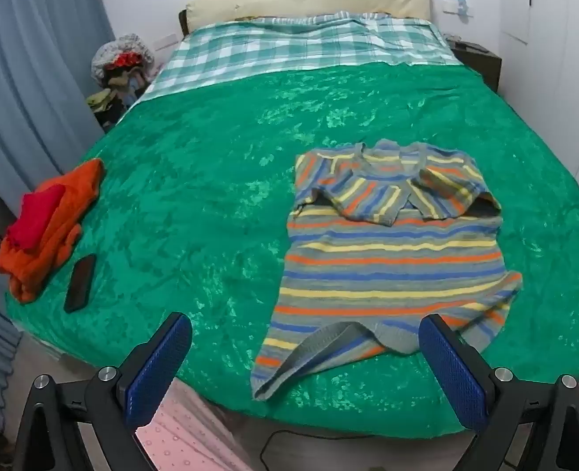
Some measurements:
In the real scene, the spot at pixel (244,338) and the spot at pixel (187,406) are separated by 12.8 centimeters, point to point.
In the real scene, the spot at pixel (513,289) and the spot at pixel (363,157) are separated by 39.6 centimeters, point to point.
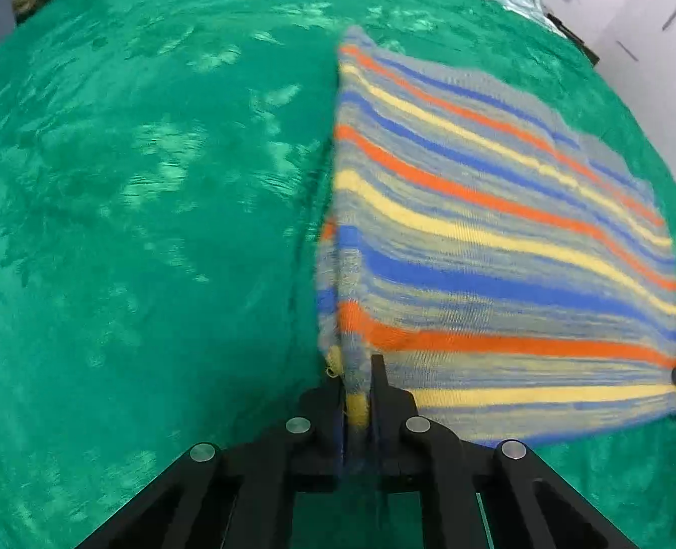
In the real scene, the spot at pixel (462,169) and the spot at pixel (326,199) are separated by 8.1 centimeters, point to point.
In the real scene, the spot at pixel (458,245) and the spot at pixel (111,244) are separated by 15.6 centimeters, point to point.
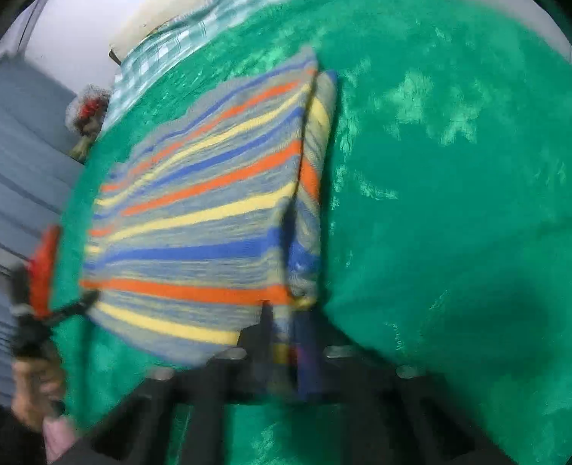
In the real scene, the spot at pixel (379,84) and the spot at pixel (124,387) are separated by 28.4 centimeters, point to point.
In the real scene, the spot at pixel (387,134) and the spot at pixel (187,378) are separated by 13.0 centimeters, point to point.
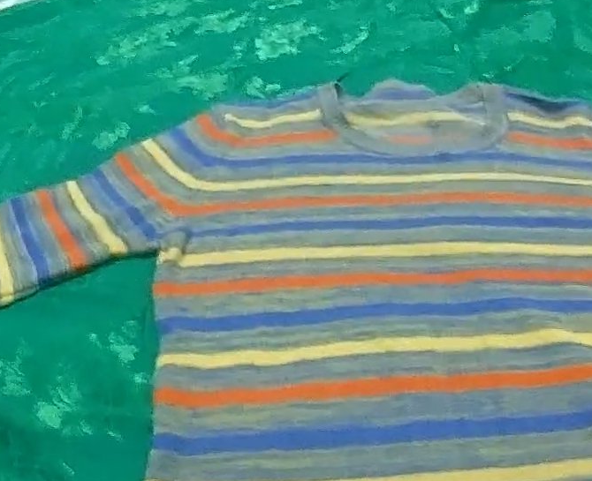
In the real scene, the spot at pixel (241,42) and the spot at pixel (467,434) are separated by 54.3 centimeters, point to point.
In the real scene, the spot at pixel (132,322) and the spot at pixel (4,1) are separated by 121.5 centimeters, point to point.
